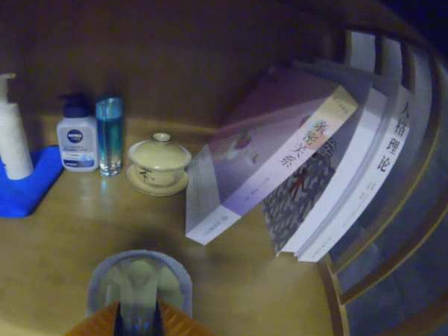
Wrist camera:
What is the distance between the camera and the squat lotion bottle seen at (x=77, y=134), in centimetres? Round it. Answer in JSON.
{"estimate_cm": 28}
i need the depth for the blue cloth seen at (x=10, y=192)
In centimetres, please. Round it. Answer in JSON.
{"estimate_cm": 22}
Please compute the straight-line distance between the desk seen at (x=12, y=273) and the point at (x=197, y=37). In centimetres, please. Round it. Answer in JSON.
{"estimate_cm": 38}
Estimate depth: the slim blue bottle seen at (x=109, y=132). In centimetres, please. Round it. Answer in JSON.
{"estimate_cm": 29}
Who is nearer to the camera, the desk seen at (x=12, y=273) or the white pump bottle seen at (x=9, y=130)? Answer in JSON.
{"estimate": "desk"}
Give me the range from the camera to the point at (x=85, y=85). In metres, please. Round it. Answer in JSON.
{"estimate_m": 0.28}
